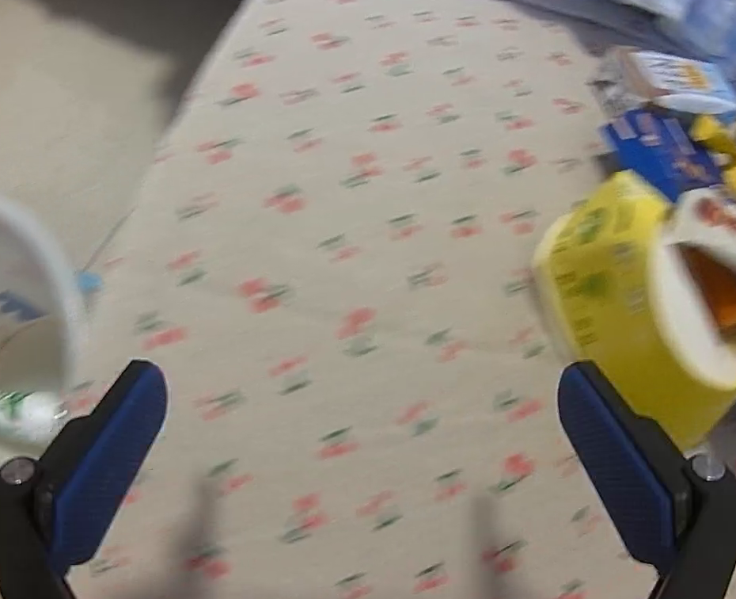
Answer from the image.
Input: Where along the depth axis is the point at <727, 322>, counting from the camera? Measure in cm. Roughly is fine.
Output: 16
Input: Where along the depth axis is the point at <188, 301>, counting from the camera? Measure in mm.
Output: 191
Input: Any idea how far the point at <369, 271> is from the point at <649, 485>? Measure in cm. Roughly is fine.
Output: 15
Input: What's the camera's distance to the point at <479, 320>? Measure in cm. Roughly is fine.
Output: 21
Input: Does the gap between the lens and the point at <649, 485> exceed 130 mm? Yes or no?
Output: No.
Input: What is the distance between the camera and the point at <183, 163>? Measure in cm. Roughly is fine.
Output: 21
